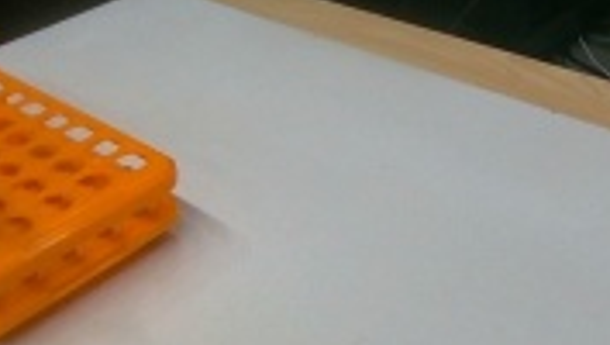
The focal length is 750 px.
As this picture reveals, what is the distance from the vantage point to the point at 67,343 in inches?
12.86

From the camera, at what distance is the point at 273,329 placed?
0.33 meters

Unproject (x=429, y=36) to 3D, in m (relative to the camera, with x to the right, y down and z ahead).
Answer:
(0.099, -0.110, 0.627)

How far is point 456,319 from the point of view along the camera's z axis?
333mm

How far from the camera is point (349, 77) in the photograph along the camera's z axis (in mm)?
531

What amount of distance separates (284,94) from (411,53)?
136mm

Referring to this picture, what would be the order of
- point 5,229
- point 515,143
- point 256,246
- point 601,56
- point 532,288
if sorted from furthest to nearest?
1. point 601,56
2. point 515,143
3. point 256,246
4. point 532,288
5. point 5,229

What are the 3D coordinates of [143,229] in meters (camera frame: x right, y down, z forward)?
(-0.080, 0.028, 0.364)

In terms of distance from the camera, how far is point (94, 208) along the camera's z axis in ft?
1.10

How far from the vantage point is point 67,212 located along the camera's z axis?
0.33 metres

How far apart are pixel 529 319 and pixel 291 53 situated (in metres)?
0.30

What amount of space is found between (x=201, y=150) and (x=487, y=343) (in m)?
0.22

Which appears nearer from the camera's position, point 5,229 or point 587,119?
point 5,229

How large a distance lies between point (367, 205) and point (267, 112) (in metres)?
0.12

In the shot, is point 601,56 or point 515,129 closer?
point 515,129

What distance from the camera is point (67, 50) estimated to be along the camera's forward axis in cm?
59.8

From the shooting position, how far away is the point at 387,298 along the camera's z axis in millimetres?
345

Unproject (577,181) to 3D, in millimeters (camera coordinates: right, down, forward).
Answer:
(146, 5, 417)

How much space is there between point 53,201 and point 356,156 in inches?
7.14

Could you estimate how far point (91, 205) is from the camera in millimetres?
335

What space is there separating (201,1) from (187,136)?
229 mm

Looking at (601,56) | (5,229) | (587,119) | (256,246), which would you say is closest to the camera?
(5,229)

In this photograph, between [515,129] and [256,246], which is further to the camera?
[515,129]
